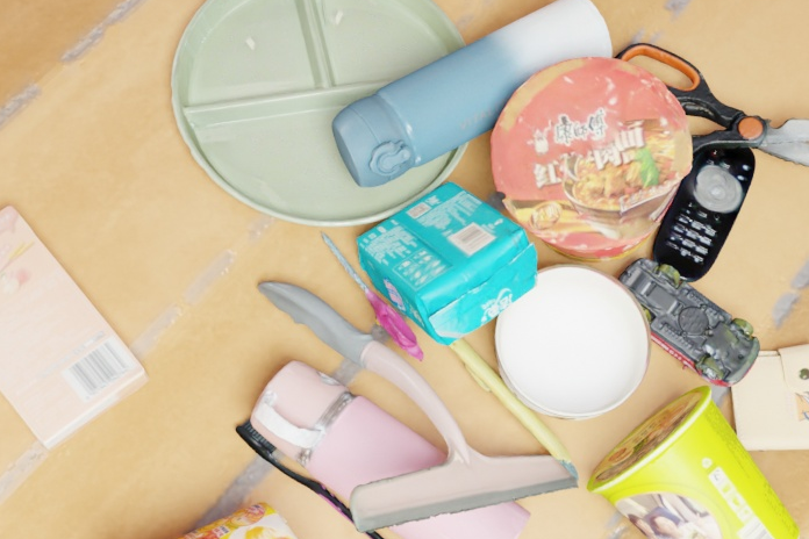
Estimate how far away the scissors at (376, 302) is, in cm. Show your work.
Opposite edges: (321, 237), (423, 355)
Actual size across the line of sight ≈ 11.3 cm
Apparent size = √((423 - 321)² + (355 - 237)²) = 156 px
Focal length ≈ 1070 px
Depth = focal length · actual size / apparent size = 1070 · 11.3 / 156 = 77.5 cm
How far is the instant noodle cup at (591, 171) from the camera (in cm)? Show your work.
Opposite edges: (490, 153), (693, 153)
Actual size across the line of sight ≈ 14.8 cm
Apparent size = 693 - 490 = 203 px
Depth = focal length · actual size / apparent size = 1070 · 14.8 / 203 = 78.0 cm
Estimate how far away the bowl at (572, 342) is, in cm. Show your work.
Opposite edges: (494, 343), (650, 343)
Actual size across the line of sight ≈ 11.4 cm
Apparent size = 650 - 494 = 156 px
Depth = focal length · actual size / apparent size = 1070 · 11.4 / 156 = 78.2 cm
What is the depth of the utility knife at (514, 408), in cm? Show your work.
Opposite edges: (452, 342), (578, 474)
Actual size across the line of sight ≈ 13.3 cm
Apparent size = √((578 - 452)² + (474 - 342)²) = 182 px
Depth = focal length · actual size / apparent size = 1070 · 13.3 / 182 = 78.2 cm
